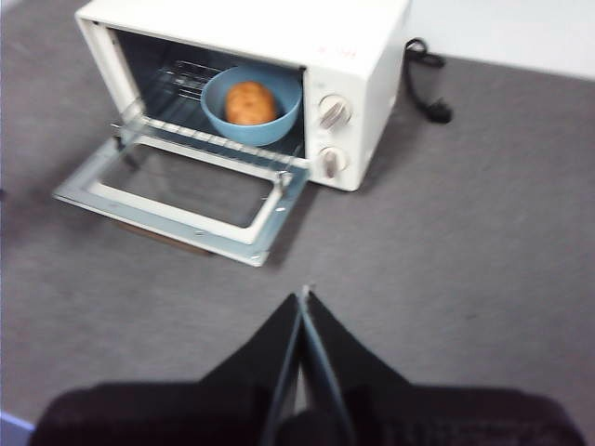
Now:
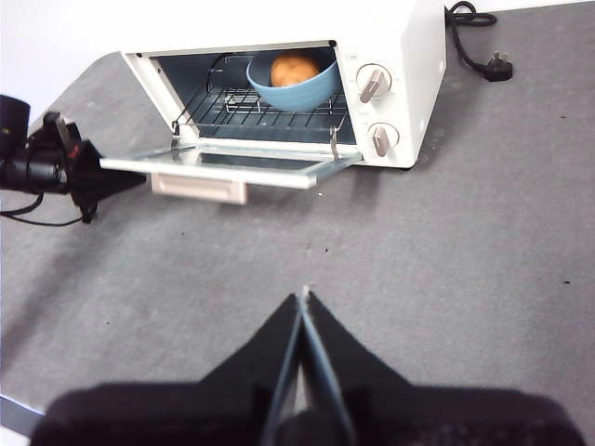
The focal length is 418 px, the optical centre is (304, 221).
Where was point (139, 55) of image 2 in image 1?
[96, 23]
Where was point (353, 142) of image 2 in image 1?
[304, 157]
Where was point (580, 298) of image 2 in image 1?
[479, 332]
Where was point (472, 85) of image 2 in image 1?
[415, 122]
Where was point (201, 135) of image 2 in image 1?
[148, 116]
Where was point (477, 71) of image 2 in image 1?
[420, 109]
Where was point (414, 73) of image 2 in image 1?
[372, 108]
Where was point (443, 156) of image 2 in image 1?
[382, 184]
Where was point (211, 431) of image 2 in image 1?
on the gripper
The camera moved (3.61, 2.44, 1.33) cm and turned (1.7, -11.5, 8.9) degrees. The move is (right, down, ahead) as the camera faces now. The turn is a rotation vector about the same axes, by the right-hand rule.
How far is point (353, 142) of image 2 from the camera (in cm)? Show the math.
Same point in image 1: (304, 157)
Lens distortion: small
Without the rotation = (304, 157) rotated by (-1.7, 11.5, -8.9) degrees = (379, 163)
Disparity in x = 379 - 353 = 26 px
Pixels from centre = 379 - 304 = 75 px
Depth = (focal length · move right - pixels from centre · move ahead) / disparity = (418 · 3.61 - 75 · 1.33) / 26 = (1508.98 - 99.75) / 26 = 1409.23 / 26 = 54.2 cm
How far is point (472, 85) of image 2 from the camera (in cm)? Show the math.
Same point in image 1: (415, 122)
Lens distortion: small
Without the rotation = (415, 122) rotated by (-1.7, 11.5, -8.9) degrees = (492, 104)
Disparity in x = 492 - 472 = 20 px
Pixels from centre = 492 - 304 = 188 px
Depth = (focal length · move right - pixels from centre · move ahead) / disparity = (418 · 3.61 - 188 · 1.33) / 20 = (1508.98 - 250.04) / 20 = 1258.94 / 20 = 62.9 cm
